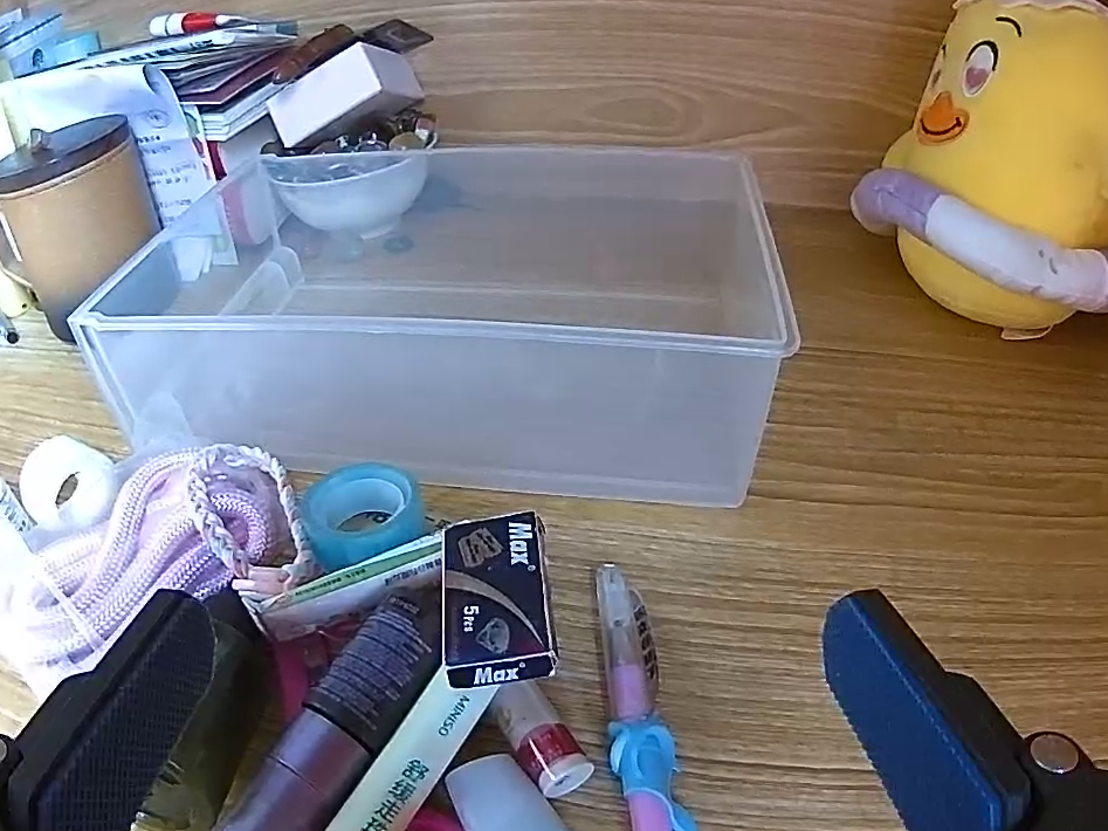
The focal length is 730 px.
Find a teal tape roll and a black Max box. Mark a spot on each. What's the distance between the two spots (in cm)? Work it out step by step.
Teal tape roll: at (365, 509), depth ≈ 23.2 cm
Black Max box: at (495, 599), depth ≈ 18.0 cm
Gap across the image ≈ 4.6 cm
Depth gap = 23.2 − 18.0 = 5.2 cm
Total distance = √(gap across the image² + depth gap²) = √(4.6² + 5.2²) = 6.9 cm
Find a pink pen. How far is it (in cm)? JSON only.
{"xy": [638, 736], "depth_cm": 17.2}
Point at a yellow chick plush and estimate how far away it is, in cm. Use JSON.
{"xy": [1029, 160], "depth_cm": 23.9}
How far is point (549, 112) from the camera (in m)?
0.43
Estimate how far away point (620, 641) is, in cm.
19.8
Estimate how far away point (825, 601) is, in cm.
21.3
